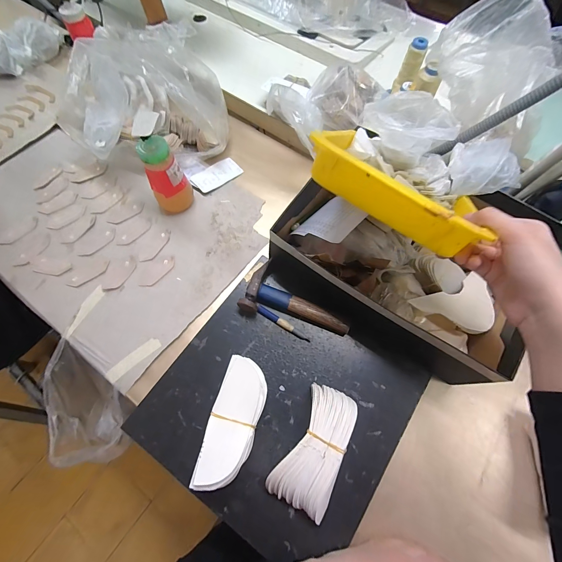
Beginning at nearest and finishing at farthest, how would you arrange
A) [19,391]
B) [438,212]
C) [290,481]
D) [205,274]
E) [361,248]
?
1. [438,212]
2. [290,481]
3. [361,248]
4. [205,274]
5. [19,391]

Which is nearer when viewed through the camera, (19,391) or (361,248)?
(361,248)

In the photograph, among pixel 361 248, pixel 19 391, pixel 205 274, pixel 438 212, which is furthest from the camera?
pixel 19 391

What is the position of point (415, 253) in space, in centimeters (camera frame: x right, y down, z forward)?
(19.9, -4.1, 41.9)

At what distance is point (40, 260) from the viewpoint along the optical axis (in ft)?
1.572

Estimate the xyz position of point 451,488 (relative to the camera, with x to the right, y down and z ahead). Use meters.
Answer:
(0.221, 0.268, 0.366)

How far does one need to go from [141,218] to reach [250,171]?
227 millimetres

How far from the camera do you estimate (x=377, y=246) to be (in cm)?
41.7

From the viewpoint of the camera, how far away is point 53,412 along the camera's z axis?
47.4 centimetres

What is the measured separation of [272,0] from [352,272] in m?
0.692

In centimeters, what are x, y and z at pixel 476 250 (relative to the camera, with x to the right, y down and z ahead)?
(19.7, -3.1, 28.5)

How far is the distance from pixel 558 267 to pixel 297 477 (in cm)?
31.6

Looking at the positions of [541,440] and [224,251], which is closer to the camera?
[541,440]

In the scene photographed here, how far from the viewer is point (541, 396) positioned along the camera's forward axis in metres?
0.248

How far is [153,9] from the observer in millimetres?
629

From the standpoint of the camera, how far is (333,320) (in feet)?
1.321

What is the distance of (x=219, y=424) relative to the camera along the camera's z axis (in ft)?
1.068

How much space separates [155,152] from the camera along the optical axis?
16.57 inches

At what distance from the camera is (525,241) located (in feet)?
0.767

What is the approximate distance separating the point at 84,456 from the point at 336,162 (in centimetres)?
55.1

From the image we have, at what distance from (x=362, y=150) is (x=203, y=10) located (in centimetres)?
65.7

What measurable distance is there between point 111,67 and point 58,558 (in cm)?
133.9

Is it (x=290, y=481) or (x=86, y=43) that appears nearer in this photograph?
(x=290, y=481)
